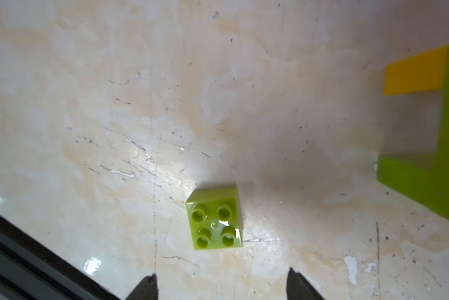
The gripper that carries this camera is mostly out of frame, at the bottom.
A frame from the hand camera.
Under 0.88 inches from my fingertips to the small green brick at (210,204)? no
